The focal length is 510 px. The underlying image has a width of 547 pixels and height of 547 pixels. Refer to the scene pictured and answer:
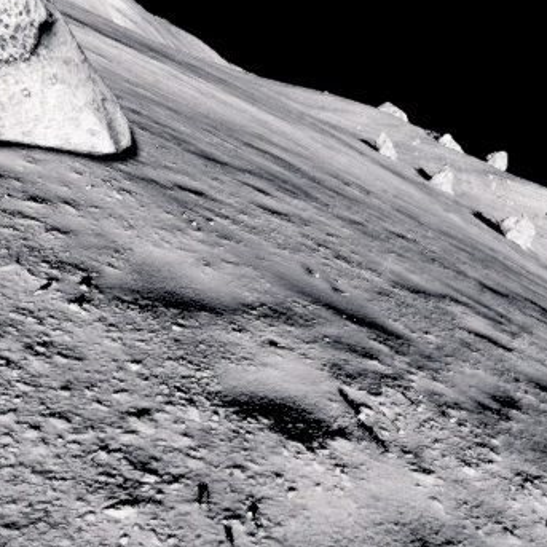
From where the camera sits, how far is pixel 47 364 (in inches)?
90.7

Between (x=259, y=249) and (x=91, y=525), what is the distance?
3.64 metres

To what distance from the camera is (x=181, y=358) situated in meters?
2.72

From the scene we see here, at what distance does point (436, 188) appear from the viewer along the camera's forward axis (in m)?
49.4

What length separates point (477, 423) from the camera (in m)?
3.25

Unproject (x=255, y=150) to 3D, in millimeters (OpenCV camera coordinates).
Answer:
(-341, -2735, 12117)

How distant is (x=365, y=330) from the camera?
410 cm

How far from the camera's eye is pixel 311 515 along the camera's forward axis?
1.97 metres

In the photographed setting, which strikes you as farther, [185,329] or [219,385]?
[185,329]

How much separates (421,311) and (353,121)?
79197 mm

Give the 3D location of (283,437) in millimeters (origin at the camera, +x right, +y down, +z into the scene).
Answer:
(51, 793, 2381)

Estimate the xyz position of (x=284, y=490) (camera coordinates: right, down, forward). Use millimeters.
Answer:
(50, 912, 2053)

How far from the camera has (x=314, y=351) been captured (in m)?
3.35

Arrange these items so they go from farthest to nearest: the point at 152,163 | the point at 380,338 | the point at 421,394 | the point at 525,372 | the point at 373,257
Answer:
the point at 373,257
the point at 152,163
the point at 525,372
the point at 380,338
the point at 421,394

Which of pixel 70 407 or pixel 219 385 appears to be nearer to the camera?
pixel 70 407

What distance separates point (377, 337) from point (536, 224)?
195 ft

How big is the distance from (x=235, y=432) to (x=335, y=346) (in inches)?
54.9

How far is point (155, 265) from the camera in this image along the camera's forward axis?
3701mm

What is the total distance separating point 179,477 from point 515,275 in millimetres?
15132

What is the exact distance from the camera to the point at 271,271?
4.54 m

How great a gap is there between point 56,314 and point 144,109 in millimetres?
8363

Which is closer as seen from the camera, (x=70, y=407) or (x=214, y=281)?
(x=70, y=407)

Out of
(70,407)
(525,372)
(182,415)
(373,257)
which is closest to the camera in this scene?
(70,407)
